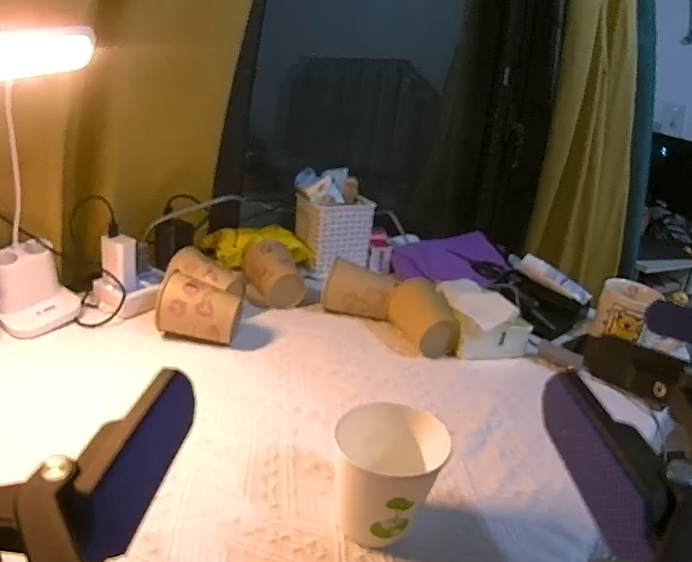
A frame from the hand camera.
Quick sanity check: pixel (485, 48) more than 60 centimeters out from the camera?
Yes

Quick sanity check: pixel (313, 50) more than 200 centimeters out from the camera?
No

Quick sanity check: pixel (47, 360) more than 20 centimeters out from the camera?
Yes

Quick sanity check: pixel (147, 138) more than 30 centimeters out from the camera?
Yes

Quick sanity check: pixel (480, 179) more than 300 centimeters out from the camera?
No

